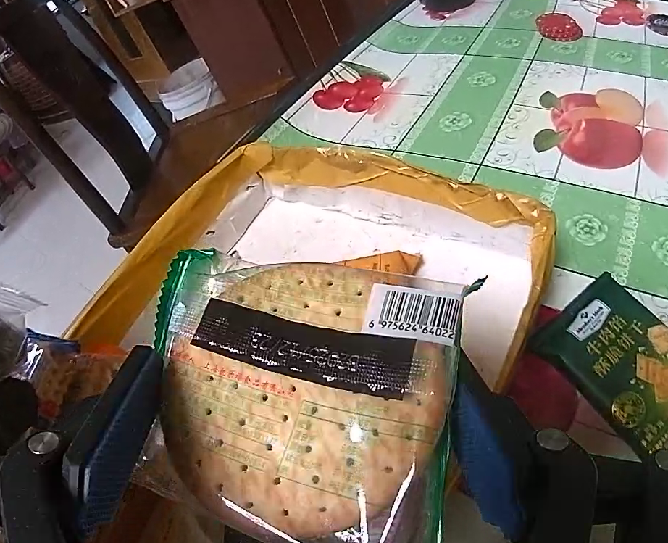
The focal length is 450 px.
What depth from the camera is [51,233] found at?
1988mm

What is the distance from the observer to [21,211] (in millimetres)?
2350

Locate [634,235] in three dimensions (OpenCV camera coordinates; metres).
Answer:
(0.148, -0.014, 0.183)

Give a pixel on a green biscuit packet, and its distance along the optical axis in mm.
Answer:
[637, 372], 140 mm

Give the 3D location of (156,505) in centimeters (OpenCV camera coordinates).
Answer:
(-7.5, 10.5, 16.5)

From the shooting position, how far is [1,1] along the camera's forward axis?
2198 millimetres

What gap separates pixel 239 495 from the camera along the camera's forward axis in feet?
0.319

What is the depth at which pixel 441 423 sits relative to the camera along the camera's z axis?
0.097 meters

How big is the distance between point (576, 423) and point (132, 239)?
0.832 meters

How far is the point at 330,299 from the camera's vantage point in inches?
4.59

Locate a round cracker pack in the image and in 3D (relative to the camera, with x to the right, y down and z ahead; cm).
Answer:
(308, 415), at (-0.6, 3.4, 10.2)

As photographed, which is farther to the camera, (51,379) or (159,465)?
(51,379)

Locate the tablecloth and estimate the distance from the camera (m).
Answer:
[645,53], 0.260 m

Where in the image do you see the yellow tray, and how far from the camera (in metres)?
(536,227), 0.166 metres

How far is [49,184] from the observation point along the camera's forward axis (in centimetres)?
241.4

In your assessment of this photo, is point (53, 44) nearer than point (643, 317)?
No

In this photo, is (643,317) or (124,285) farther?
(124,285)

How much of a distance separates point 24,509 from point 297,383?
0.069 metres

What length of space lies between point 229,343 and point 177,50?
2046 mm

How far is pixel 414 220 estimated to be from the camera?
22.0cm

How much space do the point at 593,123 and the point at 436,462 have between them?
0.790 ft
